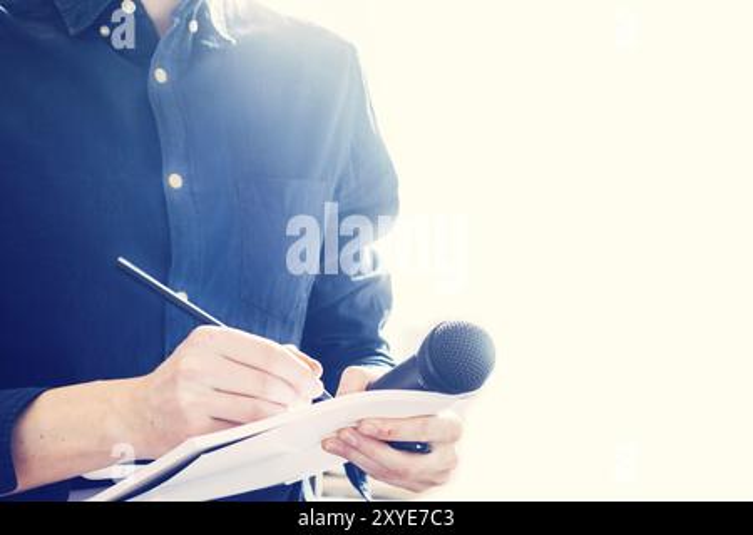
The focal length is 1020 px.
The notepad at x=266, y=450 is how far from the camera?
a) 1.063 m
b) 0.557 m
b
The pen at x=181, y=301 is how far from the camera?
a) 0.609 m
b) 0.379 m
a
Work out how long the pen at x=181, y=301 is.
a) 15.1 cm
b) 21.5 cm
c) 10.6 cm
a
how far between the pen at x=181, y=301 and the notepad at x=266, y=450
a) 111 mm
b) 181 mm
a
